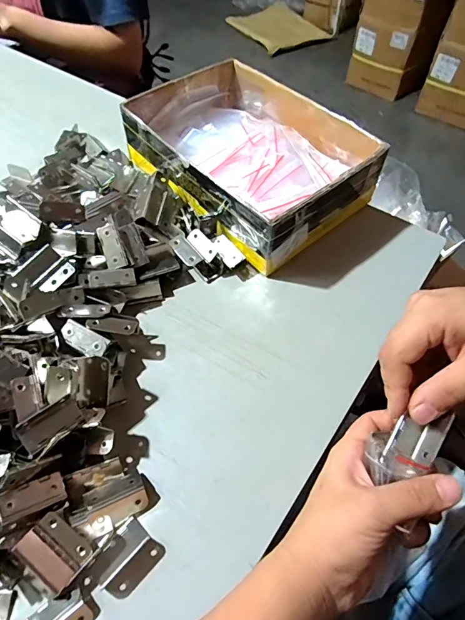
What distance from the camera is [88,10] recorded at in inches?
30.69

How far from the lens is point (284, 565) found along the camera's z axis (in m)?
0.240

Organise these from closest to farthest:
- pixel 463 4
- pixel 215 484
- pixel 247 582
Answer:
pixel 247 582, pixel 215 484, pixel 463 4

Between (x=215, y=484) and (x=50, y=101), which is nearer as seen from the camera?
(x=215, y=484)

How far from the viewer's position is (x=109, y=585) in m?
0.267

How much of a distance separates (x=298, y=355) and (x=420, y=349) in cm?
13.1

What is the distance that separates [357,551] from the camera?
0.230 meters

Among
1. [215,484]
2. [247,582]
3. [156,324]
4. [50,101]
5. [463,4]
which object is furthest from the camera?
[463,4]

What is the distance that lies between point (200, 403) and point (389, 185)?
0.674m

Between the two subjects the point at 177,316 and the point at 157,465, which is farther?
the point at 177,316

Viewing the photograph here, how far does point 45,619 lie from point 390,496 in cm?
22.9

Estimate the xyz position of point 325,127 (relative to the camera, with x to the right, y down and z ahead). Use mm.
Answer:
(106, -208, 457)

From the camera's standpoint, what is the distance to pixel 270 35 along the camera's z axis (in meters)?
2.203

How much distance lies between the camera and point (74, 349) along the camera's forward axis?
330 millimetres

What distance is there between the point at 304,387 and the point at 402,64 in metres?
2.076

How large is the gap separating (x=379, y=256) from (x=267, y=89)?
0.250 meters

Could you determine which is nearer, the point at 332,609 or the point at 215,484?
the point at 332,609

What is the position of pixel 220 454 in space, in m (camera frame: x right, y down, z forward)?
(-0.009, 0.112, 0.311)

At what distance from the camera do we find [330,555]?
0.233 meters

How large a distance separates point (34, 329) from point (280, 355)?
21.2 centimetres

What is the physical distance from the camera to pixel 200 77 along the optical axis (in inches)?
19.56

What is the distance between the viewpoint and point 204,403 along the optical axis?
0.335 metres

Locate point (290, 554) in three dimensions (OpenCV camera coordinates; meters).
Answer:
(0.035, 0.148, 0.243)
